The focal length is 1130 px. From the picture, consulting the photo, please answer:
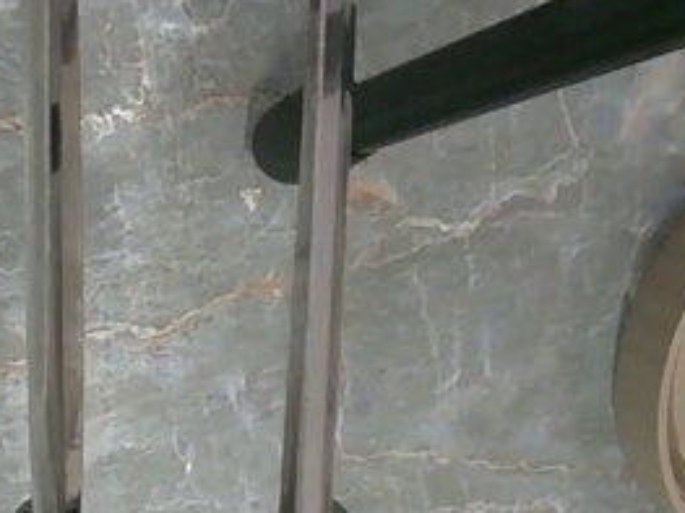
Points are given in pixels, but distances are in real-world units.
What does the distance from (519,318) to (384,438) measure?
0.04 metres

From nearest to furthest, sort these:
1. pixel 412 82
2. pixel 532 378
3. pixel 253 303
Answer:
1. pixel 412 82
2. pixel 253 303
3. pixel 532 378

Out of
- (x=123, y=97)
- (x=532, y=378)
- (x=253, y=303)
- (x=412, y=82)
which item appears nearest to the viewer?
(x=412, y=82)

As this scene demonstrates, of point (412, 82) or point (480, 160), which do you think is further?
point (480, 160)

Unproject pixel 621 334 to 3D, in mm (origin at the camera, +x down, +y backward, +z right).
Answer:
(20, -286, 67)

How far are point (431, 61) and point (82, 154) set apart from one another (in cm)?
7.4

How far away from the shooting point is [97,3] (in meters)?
0.22

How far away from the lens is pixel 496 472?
28.5 centimetres

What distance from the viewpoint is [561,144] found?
0.27 m

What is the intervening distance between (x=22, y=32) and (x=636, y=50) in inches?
4.51

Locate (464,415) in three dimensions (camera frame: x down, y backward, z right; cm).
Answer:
(3.9, -27.7, 2.9)

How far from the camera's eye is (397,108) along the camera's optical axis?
0.21 meters

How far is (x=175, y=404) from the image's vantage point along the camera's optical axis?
24.9 centimetres

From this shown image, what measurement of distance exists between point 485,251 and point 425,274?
15 millimetres

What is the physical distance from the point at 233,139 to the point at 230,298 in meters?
0.03

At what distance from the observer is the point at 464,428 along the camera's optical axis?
27.8 centimetres

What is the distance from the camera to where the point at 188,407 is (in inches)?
9.87

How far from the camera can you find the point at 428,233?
262 mm

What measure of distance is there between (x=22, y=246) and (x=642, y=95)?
0.473 ft

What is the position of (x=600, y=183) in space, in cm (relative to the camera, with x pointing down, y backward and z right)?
(-1.6, -27.4, 5.8)

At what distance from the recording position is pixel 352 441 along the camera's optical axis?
0.27 meters

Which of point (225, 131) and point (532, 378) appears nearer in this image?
point (225, 131)

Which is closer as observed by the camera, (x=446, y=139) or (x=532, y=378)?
(x=446, y=139)
